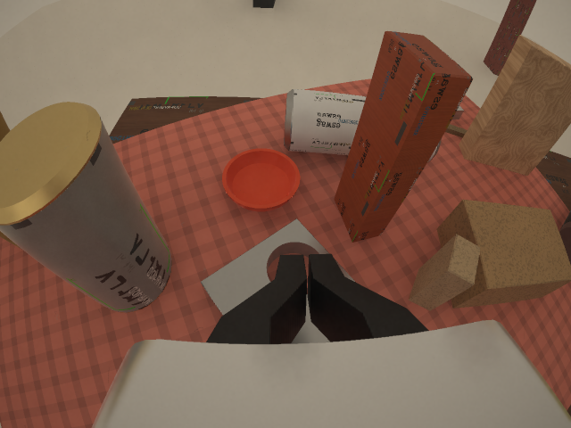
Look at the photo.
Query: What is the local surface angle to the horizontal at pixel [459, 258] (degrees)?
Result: 0
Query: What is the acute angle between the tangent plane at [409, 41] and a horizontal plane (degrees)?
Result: 0
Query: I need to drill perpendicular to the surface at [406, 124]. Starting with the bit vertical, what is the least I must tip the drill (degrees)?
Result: 90
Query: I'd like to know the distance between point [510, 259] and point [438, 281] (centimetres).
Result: 6.6
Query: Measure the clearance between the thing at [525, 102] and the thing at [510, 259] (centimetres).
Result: 8.5
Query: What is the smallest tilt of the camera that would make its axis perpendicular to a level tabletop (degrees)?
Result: 33
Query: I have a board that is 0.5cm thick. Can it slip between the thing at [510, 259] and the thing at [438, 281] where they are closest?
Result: Yes
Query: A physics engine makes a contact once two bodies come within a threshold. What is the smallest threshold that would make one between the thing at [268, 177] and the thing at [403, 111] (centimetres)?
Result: 2.9
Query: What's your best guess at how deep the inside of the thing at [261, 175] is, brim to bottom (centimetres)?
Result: 1.1
